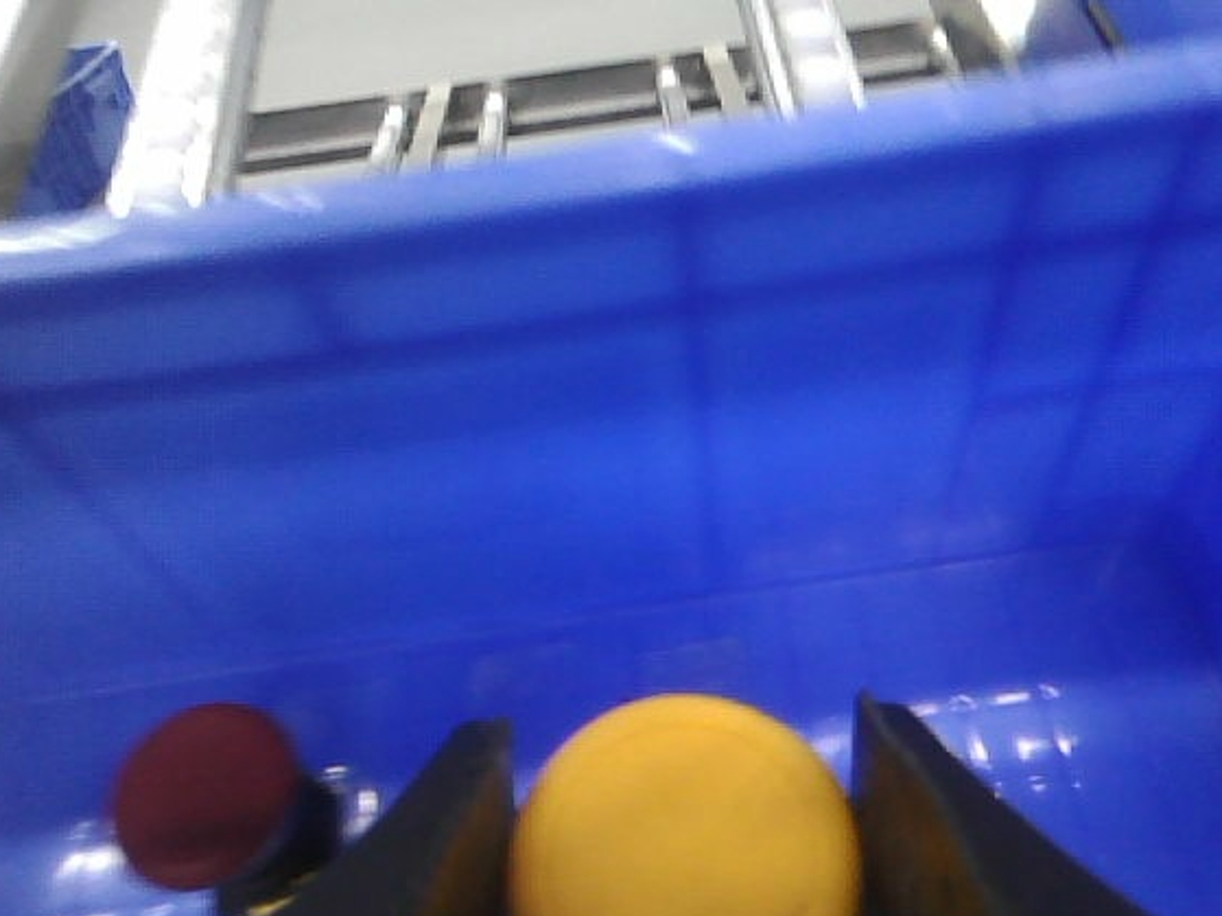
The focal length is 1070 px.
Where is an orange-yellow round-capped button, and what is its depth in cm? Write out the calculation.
Location: (685, 879)
Edges: (510, 872), (860, 872)
Size in pixels = 860 - 510 = 350 px
Real size ~ 3.5 cm
Distance = focal length * real size / size in pixels = 1070 * 3.5 / 350 = 10.7 cm
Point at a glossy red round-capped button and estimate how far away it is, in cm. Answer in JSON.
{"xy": [210, 785], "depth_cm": 22.7}
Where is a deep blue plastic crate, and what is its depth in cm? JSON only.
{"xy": [947, 398], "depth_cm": 25.1}
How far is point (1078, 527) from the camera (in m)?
0.306
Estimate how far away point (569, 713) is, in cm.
30.4
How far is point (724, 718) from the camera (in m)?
0.117
